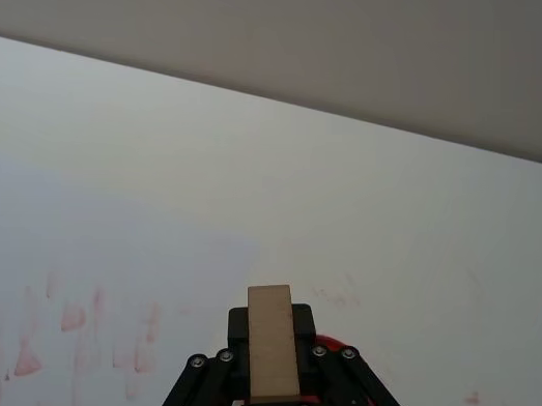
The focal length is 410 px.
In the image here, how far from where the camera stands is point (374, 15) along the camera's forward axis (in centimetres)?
30.8

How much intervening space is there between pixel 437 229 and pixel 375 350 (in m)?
0.11

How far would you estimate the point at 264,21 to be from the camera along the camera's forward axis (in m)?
0.34

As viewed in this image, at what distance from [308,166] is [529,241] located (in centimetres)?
16.1

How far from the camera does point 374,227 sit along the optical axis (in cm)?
28.3

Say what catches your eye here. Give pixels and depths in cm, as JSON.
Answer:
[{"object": "light wooden block", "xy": [273, 343], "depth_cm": 14.4}]

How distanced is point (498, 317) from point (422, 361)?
59 mm

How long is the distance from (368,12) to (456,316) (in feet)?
0.73

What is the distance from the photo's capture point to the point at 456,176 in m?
0.32

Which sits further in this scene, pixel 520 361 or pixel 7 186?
pixel 7 186

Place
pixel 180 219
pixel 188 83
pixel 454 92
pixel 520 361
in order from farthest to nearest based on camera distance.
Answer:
pixel 188 83
pixel 454 92
pixel 180 219
pixel 520 361

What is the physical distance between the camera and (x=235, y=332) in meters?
0.15

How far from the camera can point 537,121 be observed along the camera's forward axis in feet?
1.04

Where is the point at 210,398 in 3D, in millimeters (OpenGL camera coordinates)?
(-18, -59, -120)

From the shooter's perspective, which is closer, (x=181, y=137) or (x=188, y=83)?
(x=181, y=137)

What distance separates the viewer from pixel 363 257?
0.864 feet

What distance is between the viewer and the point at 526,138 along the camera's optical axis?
33.1 centimetres

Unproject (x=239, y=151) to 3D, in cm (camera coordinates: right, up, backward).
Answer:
(-2.5, 4.1, -32.8)
